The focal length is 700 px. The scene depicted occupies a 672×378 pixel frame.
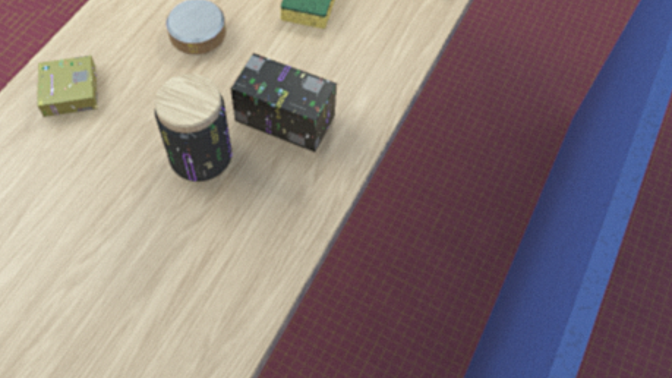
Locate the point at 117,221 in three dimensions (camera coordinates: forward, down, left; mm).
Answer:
(864, 41, 274)

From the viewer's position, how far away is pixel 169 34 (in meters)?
0.983

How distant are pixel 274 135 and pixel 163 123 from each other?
0.178 metres

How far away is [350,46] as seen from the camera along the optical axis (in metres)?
1.016

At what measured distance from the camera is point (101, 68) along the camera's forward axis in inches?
38.54

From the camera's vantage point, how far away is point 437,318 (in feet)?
4.789

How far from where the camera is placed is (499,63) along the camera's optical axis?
5.877 ft

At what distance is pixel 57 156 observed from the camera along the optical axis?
90.6 centimetres

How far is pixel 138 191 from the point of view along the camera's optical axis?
0.886 meters

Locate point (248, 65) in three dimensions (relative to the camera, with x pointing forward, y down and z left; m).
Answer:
(0.897, -0.162, 0.115)

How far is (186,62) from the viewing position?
0.990m

